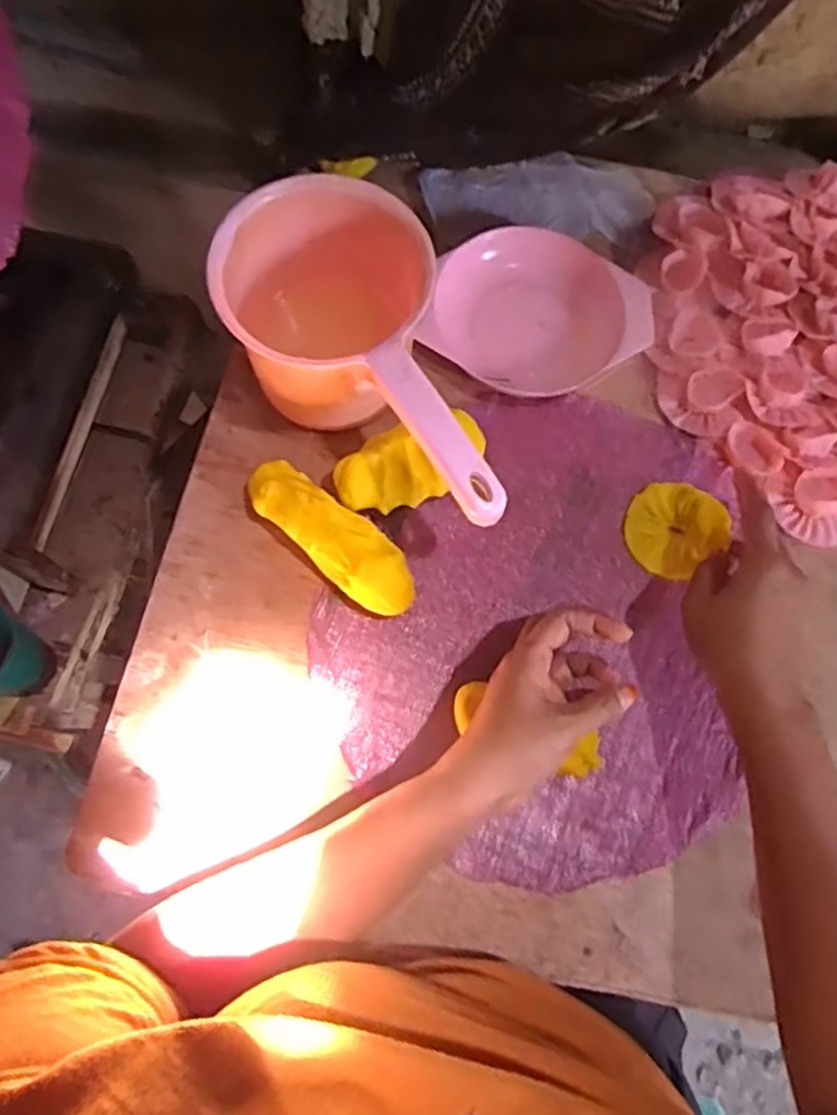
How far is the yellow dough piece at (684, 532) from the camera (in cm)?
56.0
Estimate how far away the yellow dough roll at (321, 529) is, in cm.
52.2
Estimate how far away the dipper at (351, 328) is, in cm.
51.5
